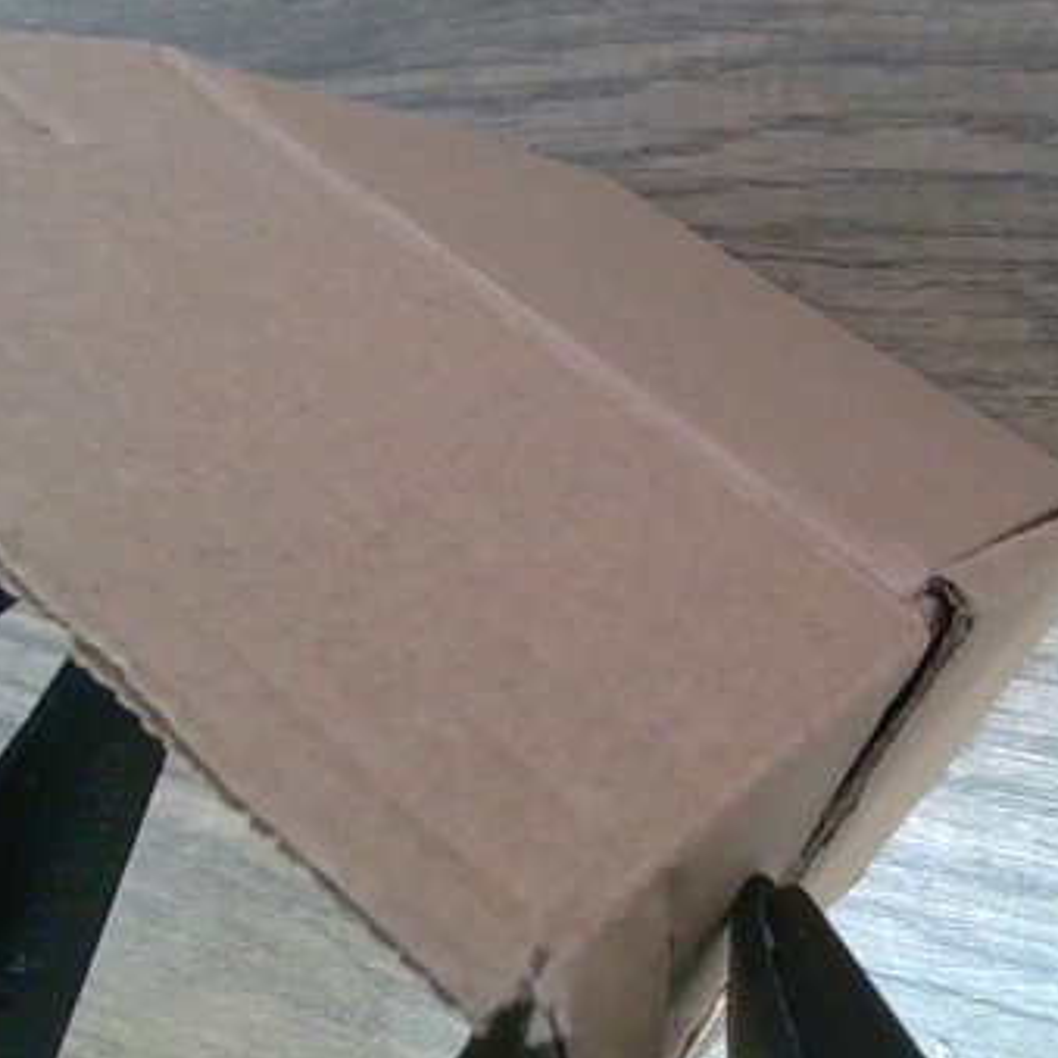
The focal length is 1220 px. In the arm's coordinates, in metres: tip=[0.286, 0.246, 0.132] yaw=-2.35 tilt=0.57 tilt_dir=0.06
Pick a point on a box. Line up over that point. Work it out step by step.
Box: at (560, 582)
Where the gripper would land: (688, 957)
Offset right in the image ≈ -0.005 m
Offset up in the image ≈ 0.030 m
Image right, in the arm's axes = (cos(yaw), sin(yaw)) = (cos(-2.35), sin(-2.35)) = (-0.703, -0.711)
Image up, in the arm's axes = (-sin(yaw), cos(yaw)) = (0.711, -0.703)
Move = offset right · image right + offset up · image up = -0.005 · (-0.703, -0.711) + 0.030 · (0.711, -0.703) = (0.025, -0.018) m
Goal = tip + move = (0.286, 0.246) + (0.025, -0.018) = (0.311, 0.228) m
Distance to move = √(0.025² + (-0.018)²) = 0.031 m
Lined up before the move (within 0.02 m)? 0.031 ≥ 0.02, so no
